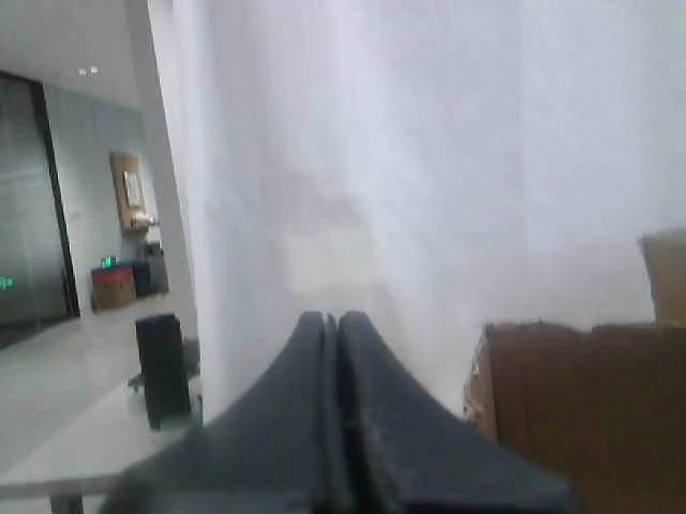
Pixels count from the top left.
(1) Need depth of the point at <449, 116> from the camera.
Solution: 0.647 m
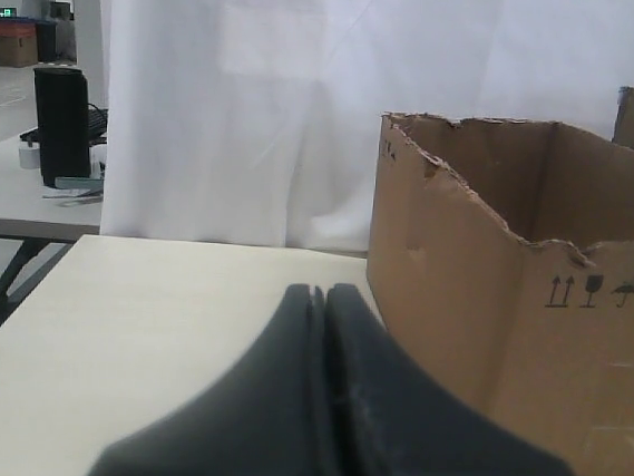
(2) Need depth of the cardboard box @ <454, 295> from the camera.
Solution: 0.382 m
